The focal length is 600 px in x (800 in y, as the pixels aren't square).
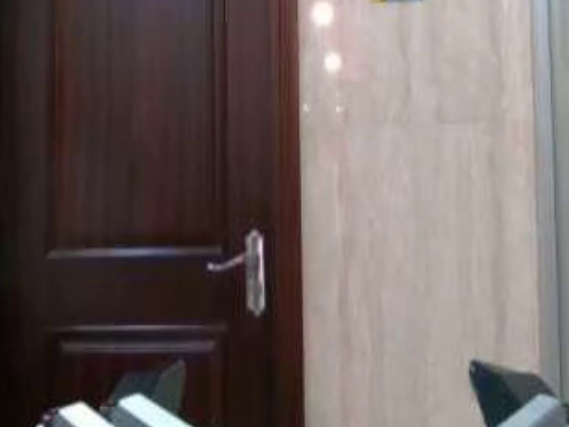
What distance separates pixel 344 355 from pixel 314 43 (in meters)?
0.524

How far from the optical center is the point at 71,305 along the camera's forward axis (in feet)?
4.828

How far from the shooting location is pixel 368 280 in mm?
1308

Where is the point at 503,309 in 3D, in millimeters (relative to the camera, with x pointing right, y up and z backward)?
(471, -153, -1278)

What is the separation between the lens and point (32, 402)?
1469mm

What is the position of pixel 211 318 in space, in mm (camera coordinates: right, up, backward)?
(-172, -185, -1436)

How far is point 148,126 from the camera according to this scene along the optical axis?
1.469 meters

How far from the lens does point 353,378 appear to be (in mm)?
1303

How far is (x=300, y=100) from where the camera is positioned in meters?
1.322

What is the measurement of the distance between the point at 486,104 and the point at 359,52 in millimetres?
293

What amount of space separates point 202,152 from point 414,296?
1.847 feet

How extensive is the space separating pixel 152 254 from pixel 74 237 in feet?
0.649

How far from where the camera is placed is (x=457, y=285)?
1289 millimetres

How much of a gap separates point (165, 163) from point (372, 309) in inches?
22.18

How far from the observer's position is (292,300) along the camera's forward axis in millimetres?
1297

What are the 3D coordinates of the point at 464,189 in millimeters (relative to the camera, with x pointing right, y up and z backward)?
(394, 41, -1295)

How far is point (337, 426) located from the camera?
1299 mm

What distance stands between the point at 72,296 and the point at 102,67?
428mm
